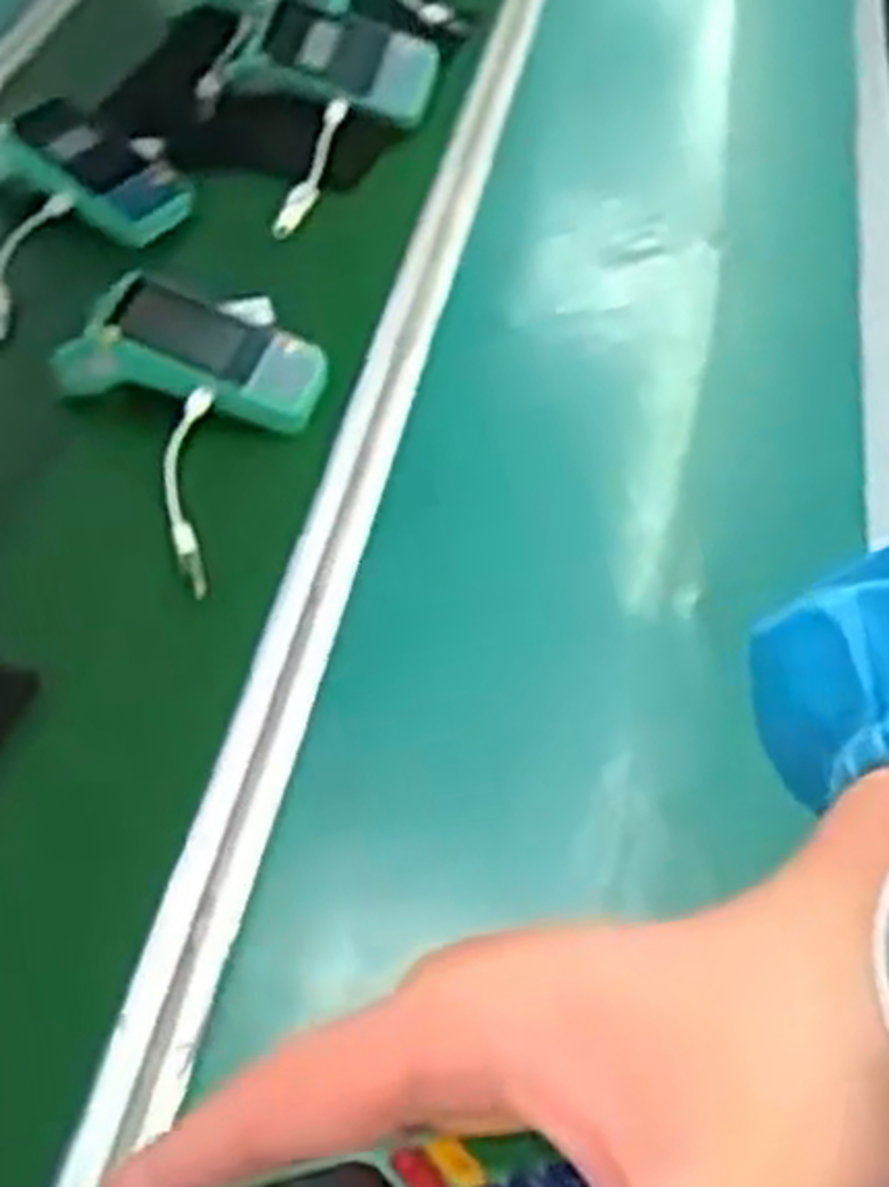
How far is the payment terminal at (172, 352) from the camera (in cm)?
100.3
